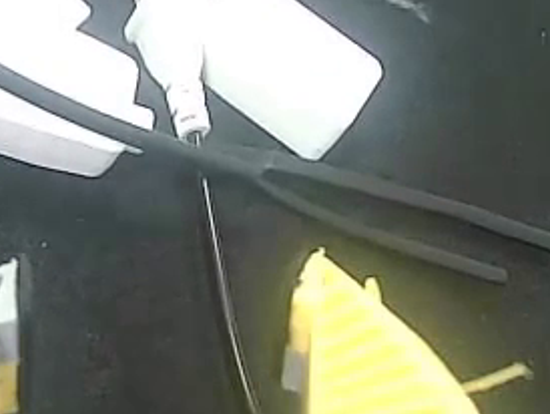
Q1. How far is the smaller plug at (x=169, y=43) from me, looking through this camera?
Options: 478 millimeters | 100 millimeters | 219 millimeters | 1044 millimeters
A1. 219 millimeters

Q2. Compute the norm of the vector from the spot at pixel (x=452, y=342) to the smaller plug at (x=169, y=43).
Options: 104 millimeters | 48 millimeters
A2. 104 millimeters

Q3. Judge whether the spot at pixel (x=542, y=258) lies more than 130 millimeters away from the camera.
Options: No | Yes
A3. Yes

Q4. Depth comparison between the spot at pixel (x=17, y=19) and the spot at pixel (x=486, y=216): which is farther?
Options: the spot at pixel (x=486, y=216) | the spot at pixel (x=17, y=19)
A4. the spot at pixel (x=486, y=216)

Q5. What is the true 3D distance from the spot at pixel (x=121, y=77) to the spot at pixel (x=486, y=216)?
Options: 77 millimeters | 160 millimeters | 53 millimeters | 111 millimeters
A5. 111 millimeters

